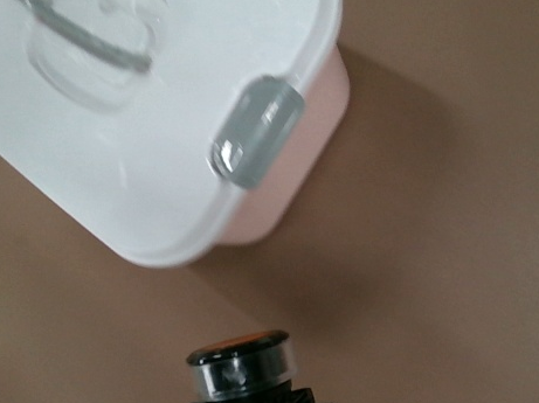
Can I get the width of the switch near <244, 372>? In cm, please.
Around 1.8 cm
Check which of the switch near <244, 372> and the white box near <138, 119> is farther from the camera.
The white box
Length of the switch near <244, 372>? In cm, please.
Around 3.2 cm
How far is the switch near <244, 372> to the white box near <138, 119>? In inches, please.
Around 9.0 in
